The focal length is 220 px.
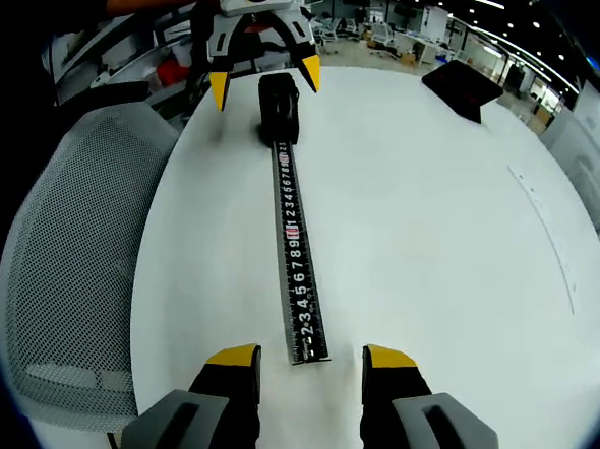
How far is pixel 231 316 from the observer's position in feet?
0.50

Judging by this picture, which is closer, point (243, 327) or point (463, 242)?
point (243, 327)

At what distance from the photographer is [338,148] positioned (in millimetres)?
250

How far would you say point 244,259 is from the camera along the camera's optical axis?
0.585ft

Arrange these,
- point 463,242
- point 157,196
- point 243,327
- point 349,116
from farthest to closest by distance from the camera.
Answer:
point 349,116 → point 157,196 → point 463,242 → point 243,327

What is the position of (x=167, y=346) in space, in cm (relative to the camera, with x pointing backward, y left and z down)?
(-13.7, 11.6, 10.1)

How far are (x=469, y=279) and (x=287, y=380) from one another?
0.596ft

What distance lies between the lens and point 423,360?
12.1cm

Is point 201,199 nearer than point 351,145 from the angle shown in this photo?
Yes

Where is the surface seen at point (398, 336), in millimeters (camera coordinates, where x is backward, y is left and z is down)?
(-134, -74, 84)

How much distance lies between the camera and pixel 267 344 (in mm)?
139

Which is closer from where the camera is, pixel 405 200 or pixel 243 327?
pixel 243 327

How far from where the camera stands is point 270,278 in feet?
0.55

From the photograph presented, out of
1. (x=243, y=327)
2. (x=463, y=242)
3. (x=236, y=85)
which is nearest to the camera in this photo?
(x=243, y=327)

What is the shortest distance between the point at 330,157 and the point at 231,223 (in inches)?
5.24

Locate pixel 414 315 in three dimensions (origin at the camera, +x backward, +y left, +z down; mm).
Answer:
(-142, -90, 71)

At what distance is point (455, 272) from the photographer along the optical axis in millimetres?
157

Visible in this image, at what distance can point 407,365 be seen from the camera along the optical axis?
0.07 metres

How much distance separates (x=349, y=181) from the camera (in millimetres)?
220

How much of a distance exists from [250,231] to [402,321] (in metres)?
0.15

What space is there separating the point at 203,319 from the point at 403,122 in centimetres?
36.8

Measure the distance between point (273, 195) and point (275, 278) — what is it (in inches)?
3.43

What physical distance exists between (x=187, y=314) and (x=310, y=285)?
0.11 m
